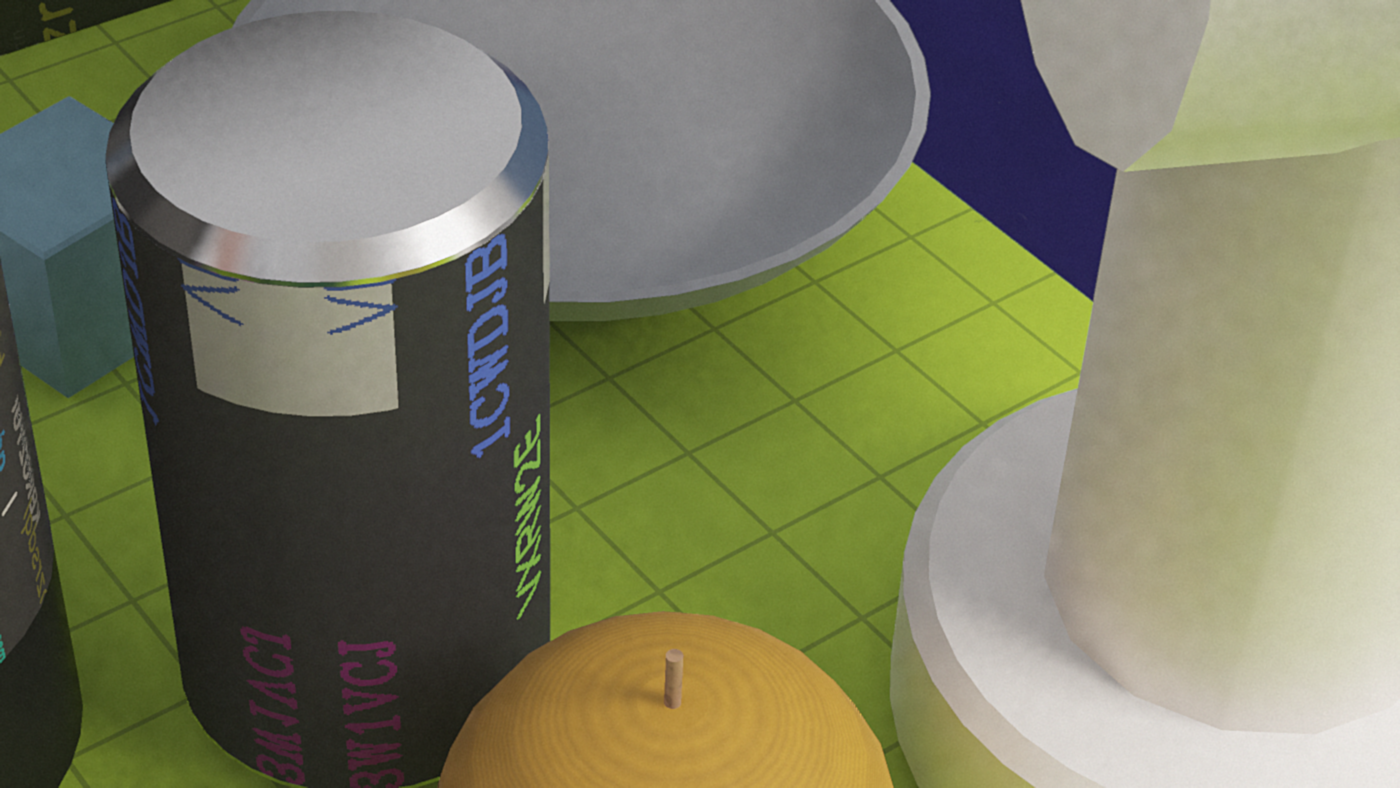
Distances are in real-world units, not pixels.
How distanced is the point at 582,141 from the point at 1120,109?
0.258 m

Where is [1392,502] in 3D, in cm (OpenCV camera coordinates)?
(10.3, 1.6, 38.4)

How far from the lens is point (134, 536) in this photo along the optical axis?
1.610 feet

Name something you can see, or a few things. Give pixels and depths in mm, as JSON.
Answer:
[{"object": "can", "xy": [341, 383], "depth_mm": 378}]

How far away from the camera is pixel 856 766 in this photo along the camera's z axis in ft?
1.257

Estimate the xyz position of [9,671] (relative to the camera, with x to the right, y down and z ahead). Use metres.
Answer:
(-0.111, 0.045, 0.417)

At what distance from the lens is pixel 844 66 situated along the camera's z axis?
58.2 centimetres

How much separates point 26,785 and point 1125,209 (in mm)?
205

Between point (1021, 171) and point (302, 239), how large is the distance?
5.019 ft

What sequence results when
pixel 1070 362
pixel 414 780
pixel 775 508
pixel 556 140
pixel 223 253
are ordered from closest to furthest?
pixel 223 253 < pixel 414 780 < pixel 775 508 < pixel 1070 362 < pixel 556 140

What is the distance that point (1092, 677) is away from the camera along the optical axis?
42.6 centimetres

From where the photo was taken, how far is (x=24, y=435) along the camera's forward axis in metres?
0.406

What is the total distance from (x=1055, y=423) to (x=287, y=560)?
14.7 cm

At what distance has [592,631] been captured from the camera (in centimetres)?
39.5

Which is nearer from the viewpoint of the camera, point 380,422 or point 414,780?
point 380,422

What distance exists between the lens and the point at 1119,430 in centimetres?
39.9

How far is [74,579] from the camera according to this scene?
1.582ft

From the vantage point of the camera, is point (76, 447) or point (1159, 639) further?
point (76, 447)
